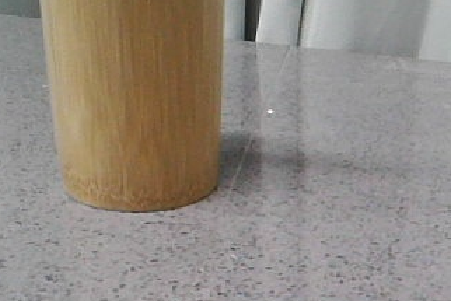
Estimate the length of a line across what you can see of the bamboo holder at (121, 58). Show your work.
Physical size ≈ 7.7 cm
Opposite edges: (46, 58), (221, 58)
Apparent size = 221 - 46 = 175 px
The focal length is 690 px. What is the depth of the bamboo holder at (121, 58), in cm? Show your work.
Distance = focal length * physical size / apparent size = 690 * 7.7 / 175 = 30.4 cm
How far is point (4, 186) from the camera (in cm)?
34.1
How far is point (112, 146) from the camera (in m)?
0.313
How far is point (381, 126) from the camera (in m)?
0.476
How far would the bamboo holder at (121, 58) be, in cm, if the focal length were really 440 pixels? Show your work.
Distance = focal length * physical size / apparent size = 440 * 7.7 / 175 = 19.4 cm
